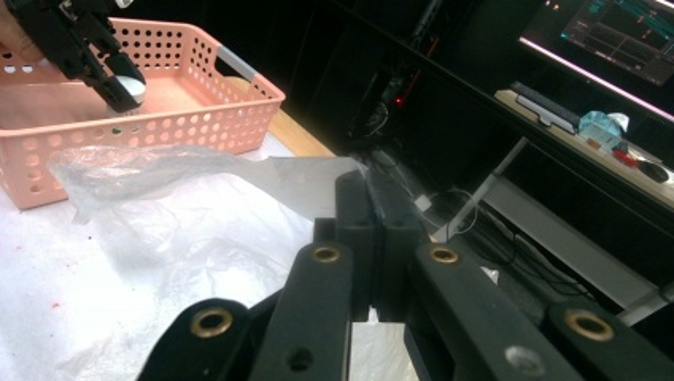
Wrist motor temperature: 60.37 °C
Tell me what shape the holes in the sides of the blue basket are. Round, but the basket is pink.
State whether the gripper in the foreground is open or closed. Closed.
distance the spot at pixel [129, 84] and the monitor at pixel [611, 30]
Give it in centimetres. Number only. 149.7
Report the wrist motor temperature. The wrist motor temperature is 60.37 °C.
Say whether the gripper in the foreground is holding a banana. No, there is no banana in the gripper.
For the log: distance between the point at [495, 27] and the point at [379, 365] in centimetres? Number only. 184.3
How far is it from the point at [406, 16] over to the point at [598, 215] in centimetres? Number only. 129.7
